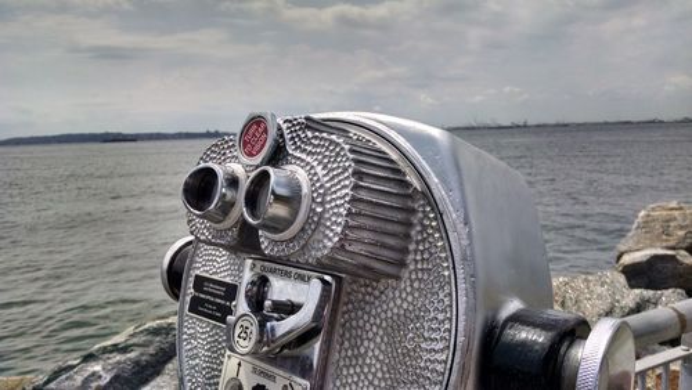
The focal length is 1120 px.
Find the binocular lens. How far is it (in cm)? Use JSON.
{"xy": [215, 192], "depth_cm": 91.6}
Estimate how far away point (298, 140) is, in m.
0.914
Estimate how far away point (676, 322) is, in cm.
117.6
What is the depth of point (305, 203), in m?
0.854
